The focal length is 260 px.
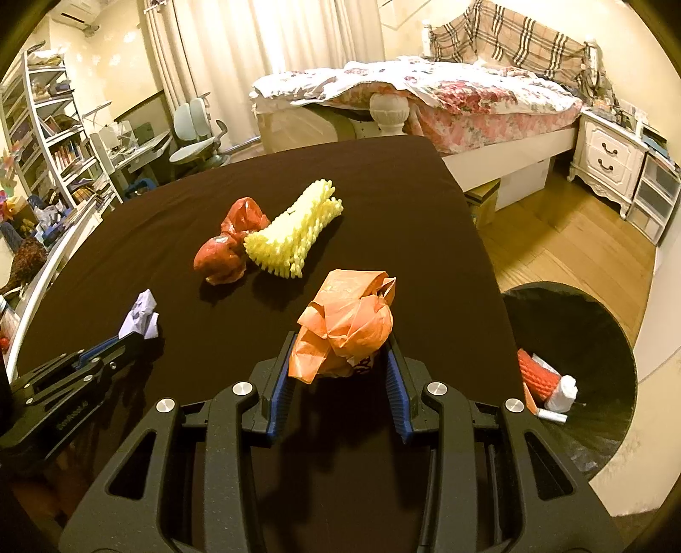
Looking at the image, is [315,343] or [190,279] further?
[190,279]

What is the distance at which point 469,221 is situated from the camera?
19.8 cm

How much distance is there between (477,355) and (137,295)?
1.004 feet

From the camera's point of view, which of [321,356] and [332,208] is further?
[332,208]

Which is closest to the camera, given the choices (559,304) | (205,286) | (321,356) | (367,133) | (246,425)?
(246,425)

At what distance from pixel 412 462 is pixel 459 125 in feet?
2.658

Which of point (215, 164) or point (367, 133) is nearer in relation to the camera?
point (367, 133)

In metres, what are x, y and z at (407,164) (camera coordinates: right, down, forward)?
(0.079, -0.131, 0.286)

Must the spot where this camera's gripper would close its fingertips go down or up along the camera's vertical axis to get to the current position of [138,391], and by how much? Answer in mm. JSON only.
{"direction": "down", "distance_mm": 52}

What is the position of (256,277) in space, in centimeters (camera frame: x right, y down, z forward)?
(-6.6, 0.3, 19.8)

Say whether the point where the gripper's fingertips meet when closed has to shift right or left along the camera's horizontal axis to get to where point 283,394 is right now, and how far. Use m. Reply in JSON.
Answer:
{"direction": "left", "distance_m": 0.021}

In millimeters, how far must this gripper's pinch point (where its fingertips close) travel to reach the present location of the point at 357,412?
35

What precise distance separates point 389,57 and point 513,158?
2.657 meters

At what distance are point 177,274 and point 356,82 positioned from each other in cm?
56.5

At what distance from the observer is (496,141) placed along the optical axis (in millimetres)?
744

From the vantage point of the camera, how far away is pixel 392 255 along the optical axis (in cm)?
18.7

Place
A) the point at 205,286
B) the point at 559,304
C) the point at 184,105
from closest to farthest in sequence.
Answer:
the point at 205,286
the point at 559,304
the point at 184,105

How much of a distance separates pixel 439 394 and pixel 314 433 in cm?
7.3

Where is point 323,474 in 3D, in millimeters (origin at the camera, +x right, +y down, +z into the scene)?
(-8, 95, 98)

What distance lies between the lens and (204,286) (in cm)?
20.4

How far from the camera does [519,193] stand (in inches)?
43.36

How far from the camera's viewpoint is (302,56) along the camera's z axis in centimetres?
204.7

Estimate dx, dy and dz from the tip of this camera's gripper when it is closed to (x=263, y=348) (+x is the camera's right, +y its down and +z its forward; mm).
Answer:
(-49, 9, 25)

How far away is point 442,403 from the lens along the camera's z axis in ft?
0.226

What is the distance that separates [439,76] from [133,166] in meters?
2.046

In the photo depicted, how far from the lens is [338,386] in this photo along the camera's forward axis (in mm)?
129

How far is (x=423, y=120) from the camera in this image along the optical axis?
0.549 meters
